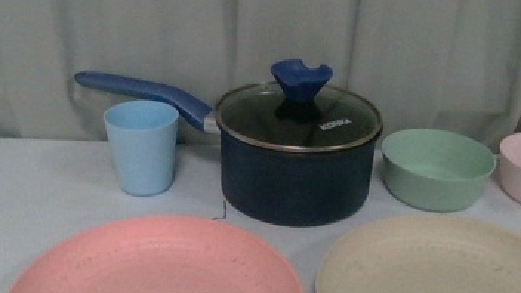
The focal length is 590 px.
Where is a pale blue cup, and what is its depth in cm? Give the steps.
Location: (139, 126)
Endpoints: (139, 101), (150, 194)
Size in the image = √((150 - 139)² + (194 - 101)²) = 94 px
True size ≈ 10.0 cm
Distance = focal length · true size / size in the image = 590 · 10.0 / 94 = 62.8 cm
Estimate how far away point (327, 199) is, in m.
0.569
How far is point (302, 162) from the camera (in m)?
0.538
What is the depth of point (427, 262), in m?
0.527
